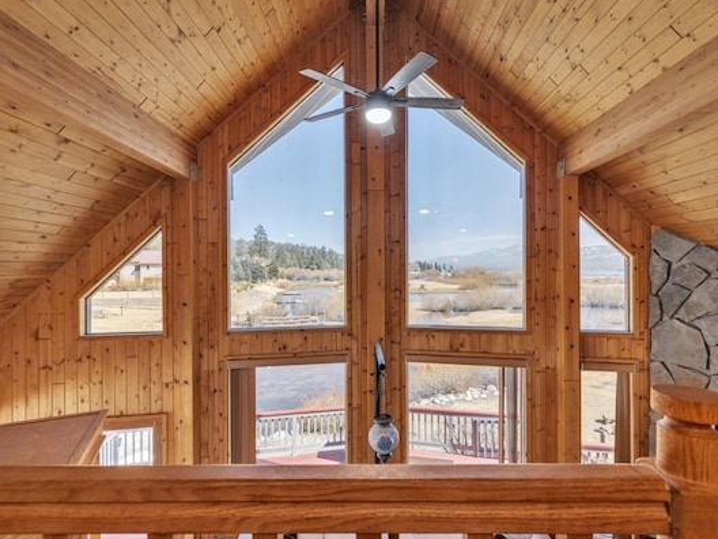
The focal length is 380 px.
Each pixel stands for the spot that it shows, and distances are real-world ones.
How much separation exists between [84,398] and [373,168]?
422 cm

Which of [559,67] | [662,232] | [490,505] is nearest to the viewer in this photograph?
[490,505]

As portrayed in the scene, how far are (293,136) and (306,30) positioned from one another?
115 cm

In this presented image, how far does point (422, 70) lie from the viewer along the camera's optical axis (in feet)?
8.71

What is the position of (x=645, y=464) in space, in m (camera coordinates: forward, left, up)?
(0.66, -0.51, -0.35)

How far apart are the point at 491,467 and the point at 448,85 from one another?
4.91m

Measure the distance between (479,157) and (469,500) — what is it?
468 cm

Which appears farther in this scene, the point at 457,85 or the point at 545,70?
the point at 457,85

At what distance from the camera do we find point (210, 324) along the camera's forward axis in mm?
4521

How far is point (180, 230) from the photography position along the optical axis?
442 cm

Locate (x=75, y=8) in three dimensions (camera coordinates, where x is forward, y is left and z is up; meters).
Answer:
(2.36, 1.70, 1.56)

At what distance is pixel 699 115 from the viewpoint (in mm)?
2611

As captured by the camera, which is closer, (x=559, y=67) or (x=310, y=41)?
(x=559, y=67)

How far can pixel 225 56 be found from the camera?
142 inches

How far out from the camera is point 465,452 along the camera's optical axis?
201 inches

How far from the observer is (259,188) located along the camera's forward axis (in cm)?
476

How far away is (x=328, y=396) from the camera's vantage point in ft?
15.7

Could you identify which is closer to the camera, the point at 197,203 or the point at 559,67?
the point at 559,67

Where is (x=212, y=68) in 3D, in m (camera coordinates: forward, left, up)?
(3.63, 1.36, 1.87)

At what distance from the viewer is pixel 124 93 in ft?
10.1

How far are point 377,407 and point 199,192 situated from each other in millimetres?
3194

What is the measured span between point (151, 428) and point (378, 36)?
493 centimetres

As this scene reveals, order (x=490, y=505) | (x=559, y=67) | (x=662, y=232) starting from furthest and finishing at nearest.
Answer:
(x=662, y=232)
(x=559, y=67)
(x=490, y=505)
